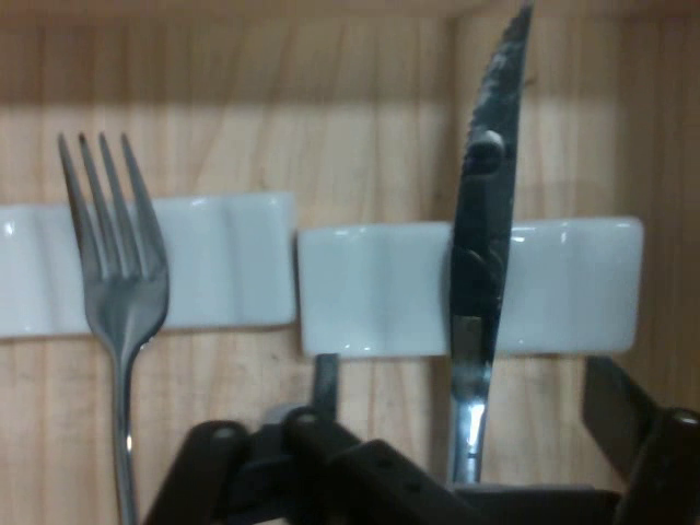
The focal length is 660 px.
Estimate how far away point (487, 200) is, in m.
0.21
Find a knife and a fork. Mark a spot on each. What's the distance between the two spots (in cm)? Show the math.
Knife: at (481, 264), depth ~ 20.8 cm
Fork: at (119, 283), depth ~ 21.5 cm
Offset across the image ~ 11.6 cm
Depth offset = 21.5 - 20.8 = 0.7 cm
Total distance = sqrt(offset across the image**2 + depth offset**2) = sqrt(11.6**2 + 0.7**2) = 11.6 cm
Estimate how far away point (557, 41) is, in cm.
22.9
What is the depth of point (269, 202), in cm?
21.0
